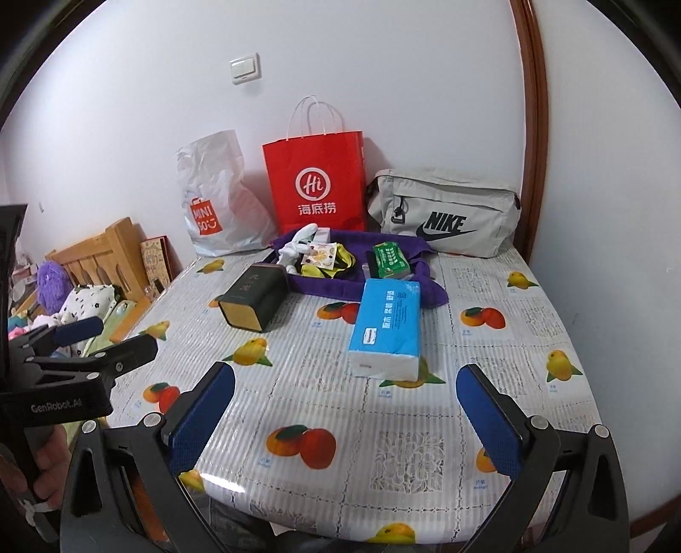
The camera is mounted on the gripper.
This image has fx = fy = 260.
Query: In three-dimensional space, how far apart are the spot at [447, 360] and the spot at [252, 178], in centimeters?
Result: Approximately 71.1 centimeters.
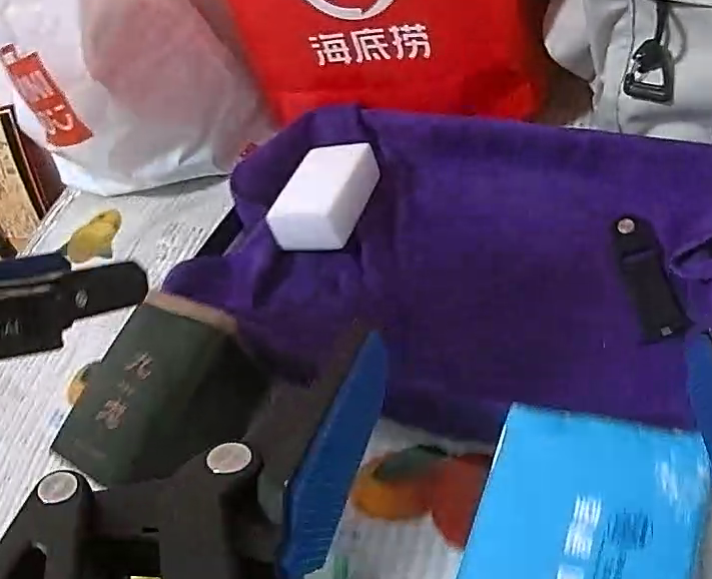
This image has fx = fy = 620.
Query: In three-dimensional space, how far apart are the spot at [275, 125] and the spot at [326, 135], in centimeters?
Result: Approximately 8.8 centimeters.
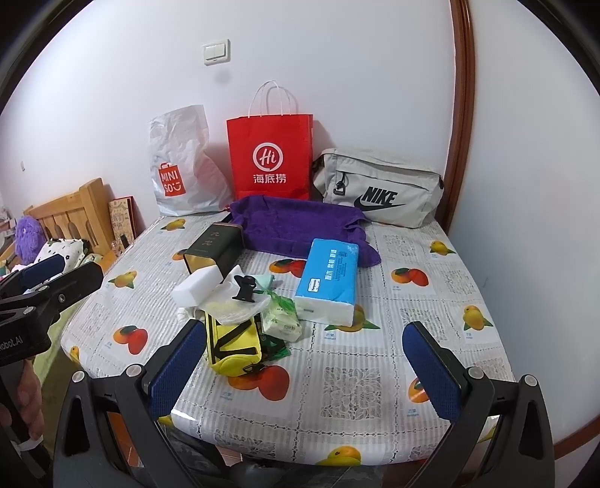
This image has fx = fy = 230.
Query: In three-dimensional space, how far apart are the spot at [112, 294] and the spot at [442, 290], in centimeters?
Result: Approximately 70.4 centimeters.
